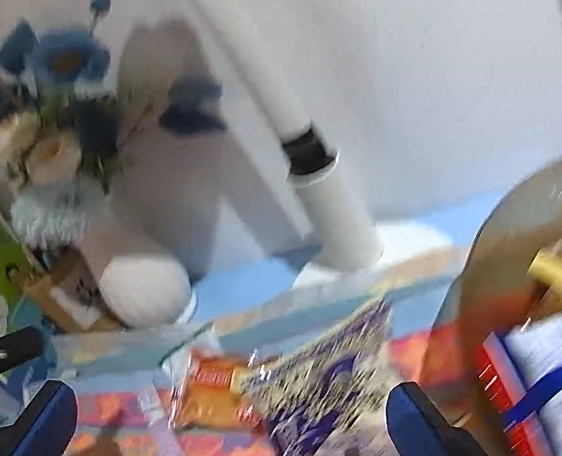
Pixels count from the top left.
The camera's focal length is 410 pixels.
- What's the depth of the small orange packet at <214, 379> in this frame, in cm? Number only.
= 27.7
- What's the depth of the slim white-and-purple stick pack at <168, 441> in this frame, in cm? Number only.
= 29.0
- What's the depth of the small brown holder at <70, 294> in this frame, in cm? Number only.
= 43.1
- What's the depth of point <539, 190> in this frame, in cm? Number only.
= 22.7
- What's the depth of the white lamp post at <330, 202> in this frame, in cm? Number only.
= 30.6
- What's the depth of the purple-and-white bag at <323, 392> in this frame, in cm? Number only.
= 21.6
